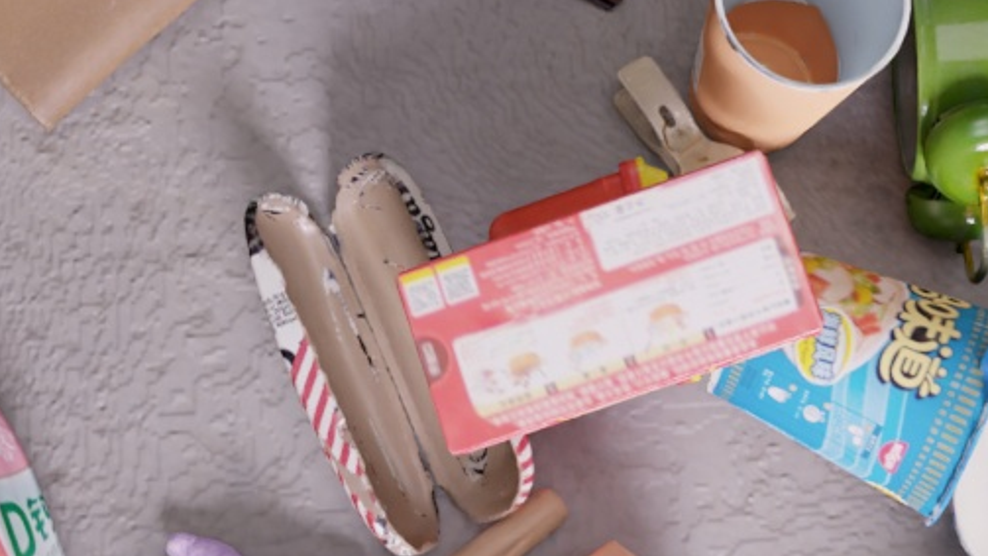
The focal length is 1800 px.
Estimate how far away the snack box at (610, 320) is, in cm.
70.0
